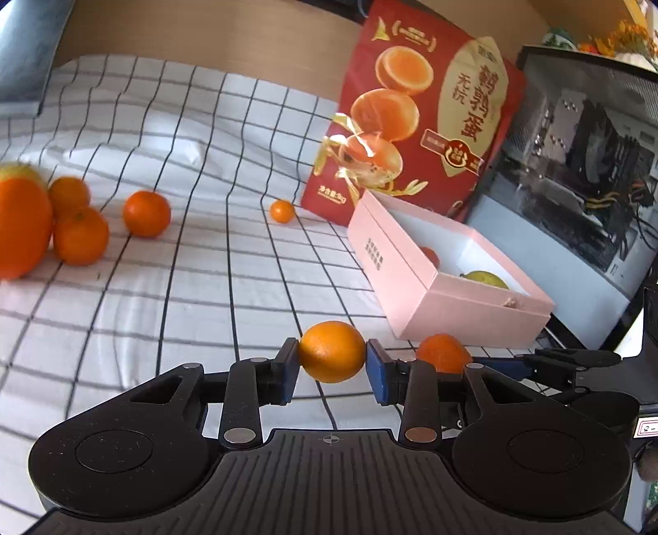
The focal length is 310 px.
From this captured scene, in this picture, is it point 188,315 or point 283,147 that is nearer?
point 188,315

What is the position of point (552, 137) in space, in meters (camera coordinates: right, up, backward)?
(0.339, 0.203, -0.342)

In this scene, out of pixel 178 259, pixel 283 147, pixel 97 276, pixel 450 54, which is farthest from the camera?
pixel 283 147

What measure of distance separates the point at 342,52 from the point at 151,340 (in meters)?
0.451

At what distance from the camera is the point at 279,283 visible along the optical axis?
10.21 inches

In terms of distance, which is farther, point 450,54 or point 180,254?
point 450,54

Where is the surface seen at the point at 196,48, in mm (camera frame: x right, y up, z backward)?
(-187, 313, -318)

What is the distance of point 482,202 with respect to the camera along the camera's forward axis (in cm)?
47.2

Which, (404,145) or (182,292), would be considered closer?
(182,292)

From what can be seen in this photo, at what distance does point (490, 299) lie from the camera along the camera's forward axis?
9.72 inches

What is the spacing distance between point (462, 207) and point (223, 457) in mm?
471

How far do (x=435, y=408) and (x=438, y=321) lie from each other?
0.187 metres

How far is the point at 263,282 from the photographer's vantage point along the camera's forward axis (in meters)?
0.253

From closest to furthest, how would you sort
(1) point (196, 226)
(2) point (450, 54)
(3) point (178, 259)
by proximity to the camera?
(3) point (178, 259), (1) point (196, 226), (2) point (450, 54)

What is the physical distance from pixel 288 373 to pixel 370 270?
0.225 meters

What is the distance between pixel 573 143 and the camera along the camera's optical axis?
31.1cm

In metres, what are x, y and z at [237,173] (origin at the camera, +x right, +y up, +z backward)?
(-0.119, 0.128, -0.374)

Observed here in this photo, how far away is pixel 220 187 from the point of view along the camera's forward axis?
1.188 ft

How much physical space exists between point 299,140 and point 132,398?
0.437m

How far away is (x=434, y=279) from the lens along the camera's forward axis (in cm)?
22.2

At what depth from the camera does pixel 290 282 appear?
267 mm

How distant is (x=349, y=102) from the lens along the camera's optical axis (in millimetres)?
366

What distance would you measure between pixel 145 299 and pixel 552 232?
21.35 inches
